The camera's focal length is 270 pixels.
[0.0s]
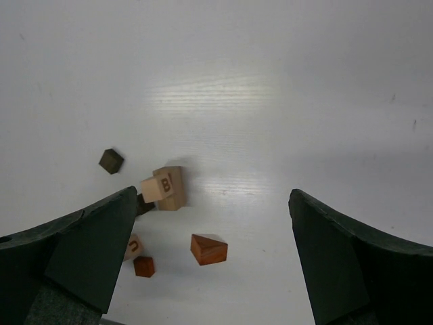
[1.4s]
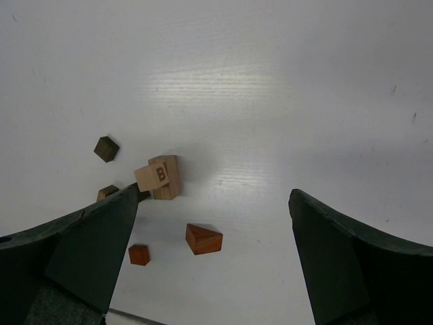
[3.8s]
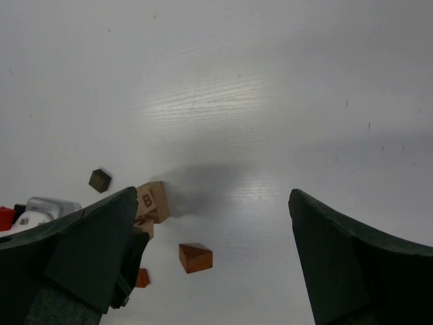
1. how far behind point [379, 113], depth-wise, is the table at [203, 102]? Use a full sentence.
The range offset of the table at [203, 102] beyond point [379, 113] is 71 mm.
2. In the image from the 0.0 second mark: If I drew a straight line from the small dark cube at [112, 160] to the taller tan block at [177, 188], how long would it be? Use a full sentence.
Measured point to point, the small dark cube at [112, 160] and the taller tan block at [177, 188] are 121 mm apart.
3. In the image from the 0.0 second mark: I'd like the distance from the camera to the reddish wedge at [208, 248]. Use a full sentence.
In camera coordinates, the reddish wedge at [208, 248] has a depth of 382 mm.
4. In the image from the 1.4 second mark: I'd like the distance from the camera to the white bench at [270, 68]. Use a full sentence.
Seen from the camera, the white bench at [270, 68] lies at a depth of 320 mm.
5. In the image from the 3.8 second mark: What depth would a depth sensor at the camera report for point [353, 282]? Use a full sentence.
The distance between the camera and point [353, 282] comes out to 76 mm.
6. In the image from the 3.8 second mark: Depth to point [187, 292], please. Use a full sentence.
By my estimate, point [187, 292] is 452 mm from the camera.
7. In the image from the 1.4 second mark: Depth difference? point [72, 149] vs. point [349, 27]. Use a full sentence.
The depth gap between point [349, 27] and the farther point [72, 149] is 173 mm.
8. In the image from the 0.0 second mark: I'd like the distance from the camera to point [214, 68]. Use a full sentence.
The camera is separated from point [214, 68] by 350 mm.
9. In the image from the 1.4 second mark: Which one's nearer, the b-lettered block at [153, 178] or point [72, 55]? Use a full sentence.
Comparing the b-lettered block at [153, 178] with point [72, 55], the nearer to the camera is the b-lettered block at [153, 178].
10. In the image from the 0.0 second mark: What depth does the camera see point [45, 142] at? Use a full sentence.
The distance between the camera and point [45, 142] comes out to 480 mm.
